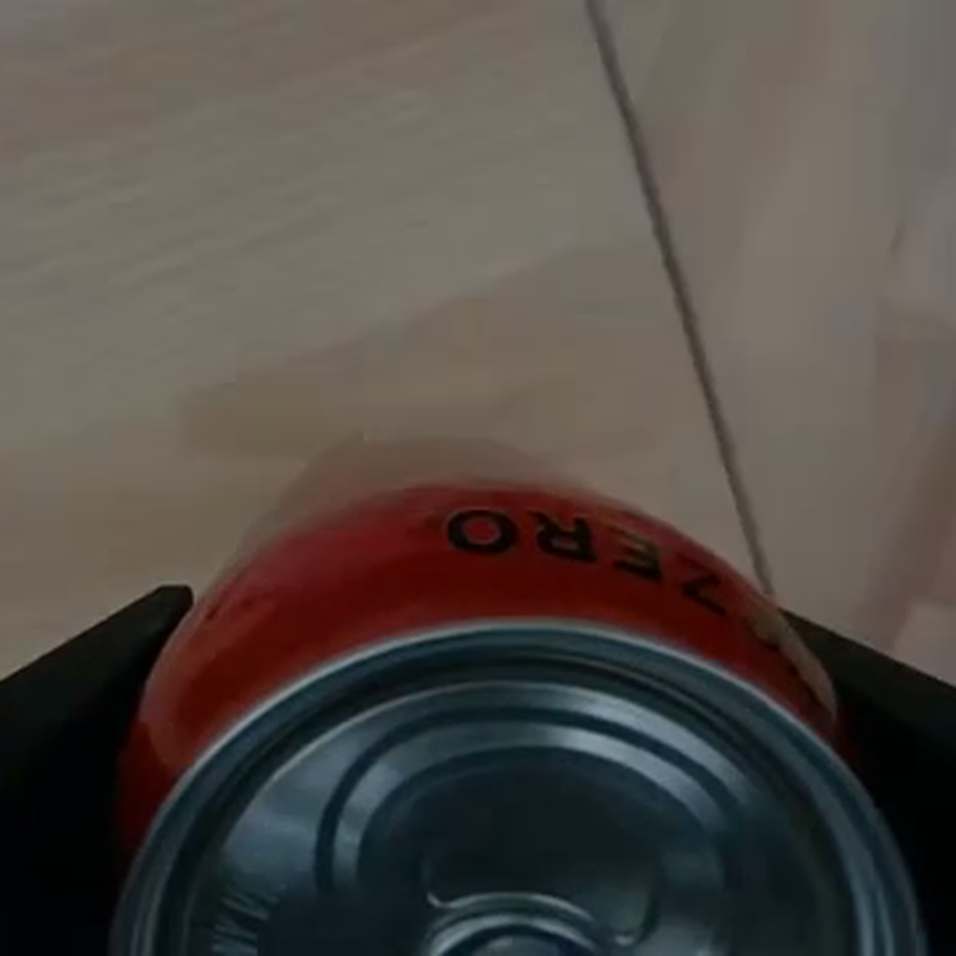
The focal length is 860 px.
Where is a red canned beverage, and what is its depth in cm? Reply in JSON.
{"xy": [479, 755], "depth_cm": 6.6}
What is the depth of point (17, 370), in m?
0.19
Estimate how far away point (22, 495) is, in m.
0.19
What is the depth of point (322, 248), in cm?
19.3
